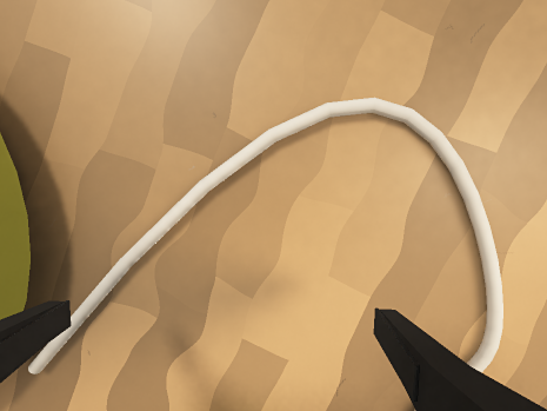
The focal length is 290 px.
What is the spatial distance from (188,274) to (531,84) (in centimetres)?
19.0

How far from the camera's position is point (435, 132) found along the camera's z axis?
133 millimetres

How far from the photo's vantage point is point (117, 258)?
154mm

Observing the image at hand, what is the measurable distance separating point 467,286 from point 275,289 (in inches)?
3.82

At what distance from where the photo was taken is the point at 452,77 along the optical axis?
0.14m

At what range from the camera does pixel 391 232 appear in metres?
0.15

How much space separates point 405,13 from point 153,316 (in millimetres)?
195

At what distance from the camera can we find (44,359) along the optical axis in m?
0.15

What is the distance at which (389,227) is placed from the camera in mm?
146

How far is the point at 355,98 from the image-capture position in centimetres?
14.0

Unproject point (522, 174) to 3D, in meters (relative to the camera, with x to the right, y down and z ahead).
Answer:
(0.120, -0.015, 0.140)

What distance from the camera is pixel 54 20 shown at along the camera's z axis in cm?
14.2

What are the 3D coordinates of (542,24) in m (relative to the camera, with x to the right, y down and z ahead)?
(0.123, -0.083, 0.132)

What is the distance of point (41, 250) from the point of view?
15.5 cm

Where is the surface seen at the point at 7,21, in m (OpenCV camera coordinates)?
(-0.129, -0.089, 0.143)
